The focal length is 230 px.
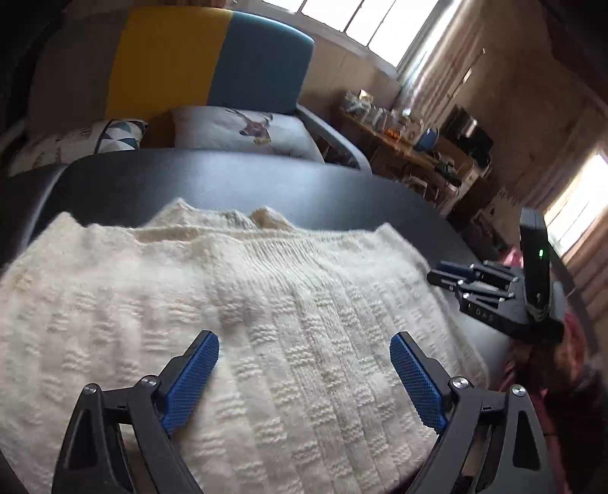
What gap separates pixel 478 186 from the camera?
195.1cm

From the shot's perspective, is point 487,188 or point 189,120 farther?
point 487,188

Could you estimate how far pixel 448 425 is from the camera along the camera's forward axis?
4.6 cm

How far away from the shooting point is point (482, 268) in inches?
8.31

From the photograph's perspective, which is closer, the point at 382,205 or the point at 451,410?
the point at 451,410

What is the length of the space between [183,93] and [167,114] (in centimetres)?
8.8

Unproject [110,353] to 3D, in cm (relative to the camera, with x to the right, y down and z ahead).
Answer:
(-10.1, 4.6, 8.5)

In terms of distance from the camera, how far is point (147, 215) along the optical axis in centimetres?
19.8

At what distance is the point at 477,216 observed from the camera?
1995mm

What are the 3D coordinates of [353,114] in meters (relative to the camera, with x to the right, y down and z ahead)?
(0.274, -0.823, 1.053)

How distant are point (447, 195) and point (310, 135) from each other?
1.449 m

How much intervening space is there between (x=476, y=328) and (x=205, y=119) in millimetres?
817

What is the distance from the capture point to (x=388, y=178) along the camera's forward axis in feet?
3.609

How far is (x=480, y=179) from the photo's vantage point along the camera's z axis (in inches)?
75.68

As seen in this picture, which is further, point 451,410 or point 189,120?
point 189,120

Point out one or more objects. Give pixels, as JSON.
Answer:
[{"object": "cream sweater", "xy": [236, 323]}]

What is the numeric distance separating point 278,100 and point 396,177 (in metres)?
0.716

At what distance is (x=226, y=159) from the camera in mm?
320
